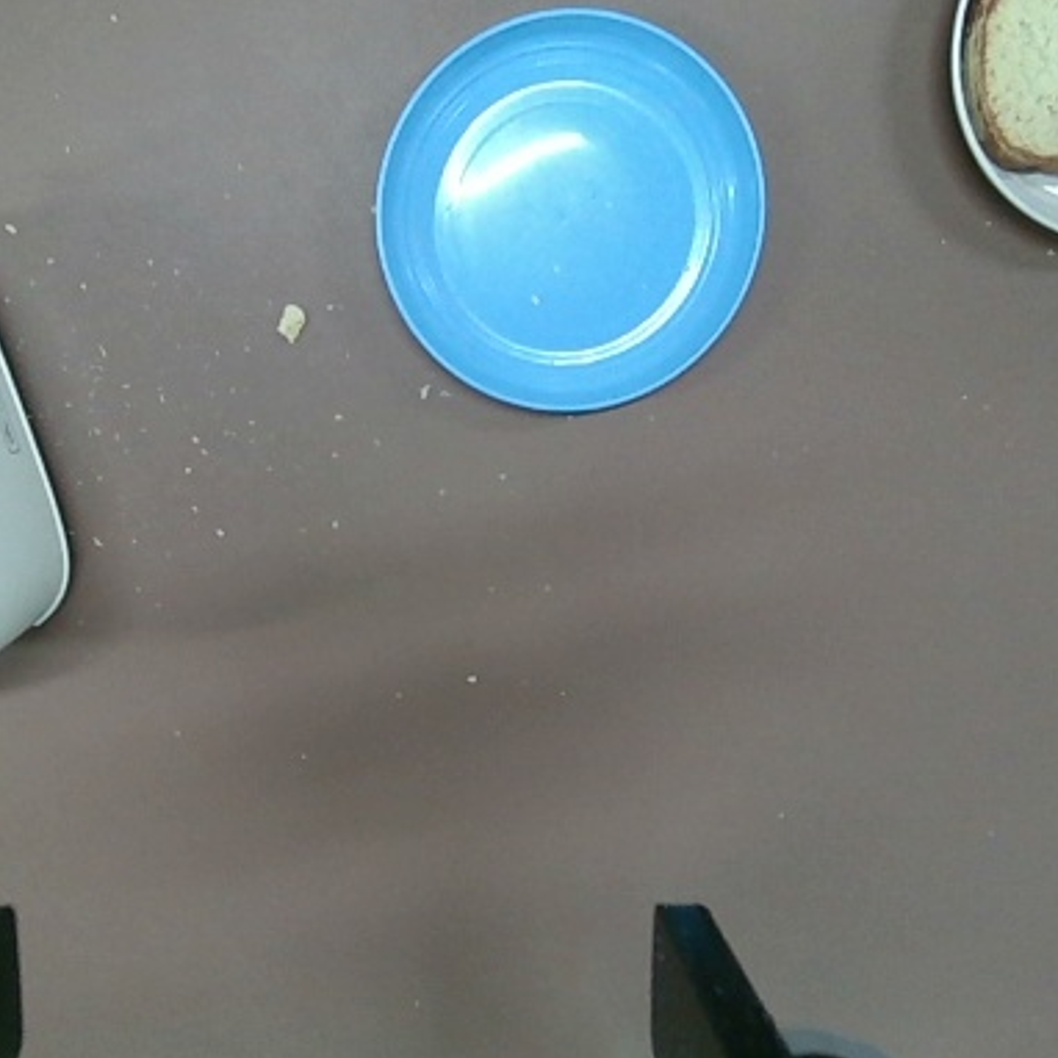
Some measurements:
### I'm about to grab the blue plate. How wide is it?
0.198m.

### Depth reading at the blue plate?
0.560m.

